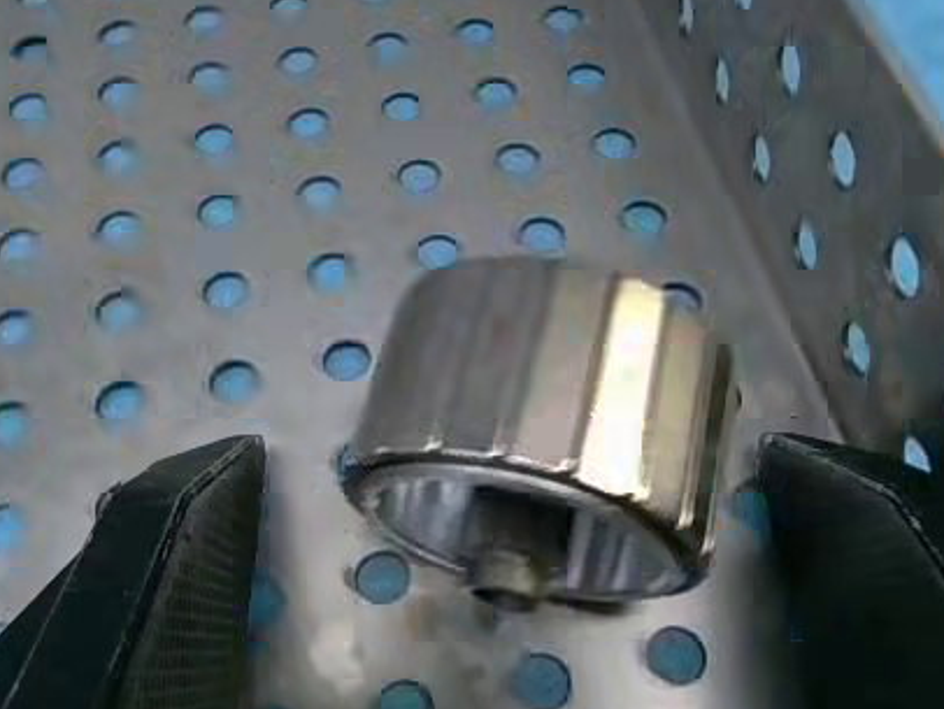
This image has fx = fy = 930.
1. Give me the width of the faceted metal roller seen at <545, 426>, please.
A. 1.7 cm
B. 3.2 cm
B.
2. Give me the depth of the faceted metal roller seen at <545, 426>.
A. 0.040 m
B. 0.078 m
B.
